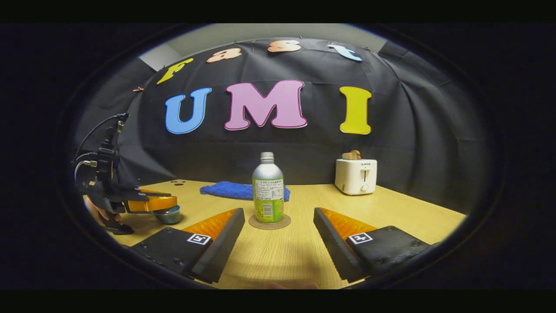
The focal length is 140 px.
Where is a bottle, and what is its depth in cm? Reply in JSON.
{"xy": [268, 188], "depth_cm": 26.7}
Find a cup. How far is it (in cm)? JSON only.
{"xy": [167, 214], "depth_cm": 20.5}
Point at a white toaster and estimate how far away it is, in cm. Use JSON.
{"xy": [355, 176], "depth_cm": 44.1}
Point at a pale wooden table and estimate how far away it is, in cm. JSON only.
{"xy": [295, 256], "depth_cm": 17.6}
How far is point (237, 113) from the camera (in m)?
0.590
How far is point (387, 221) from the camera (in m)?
0.231
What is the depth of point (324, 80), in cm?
53.9
